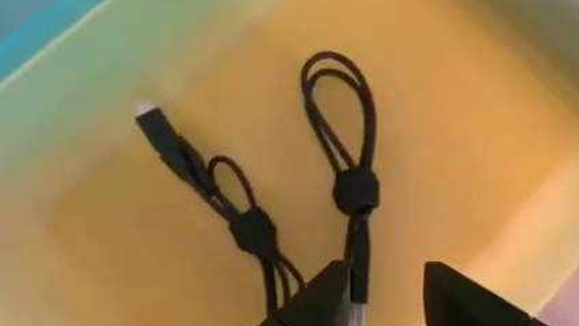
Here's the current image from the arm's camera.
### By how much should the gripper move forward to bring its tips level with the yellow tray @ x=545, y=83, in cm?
Around 15.0 cm

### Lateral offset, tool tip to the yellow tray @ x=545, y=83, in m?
0.094 m to the right

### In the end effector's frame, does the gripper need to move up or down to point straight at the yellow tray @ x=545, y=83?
Up

